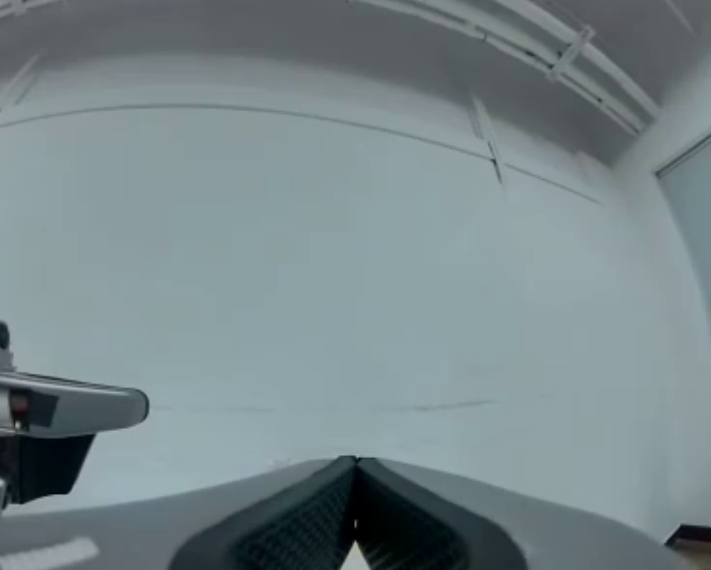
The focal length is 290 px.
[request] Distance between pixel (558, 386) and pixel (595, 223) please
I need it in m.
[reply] approx. 0.99m
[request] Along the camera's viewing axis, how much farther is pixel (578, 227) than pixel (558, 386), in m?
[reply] approx. 0.37m
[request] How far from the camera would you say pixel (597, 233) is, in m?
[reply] approx. 1.28m
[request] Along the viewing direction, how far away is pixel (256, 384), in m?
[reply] approx. 0.68m
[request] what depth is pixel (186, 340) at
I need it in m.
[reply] approx. 0.68m
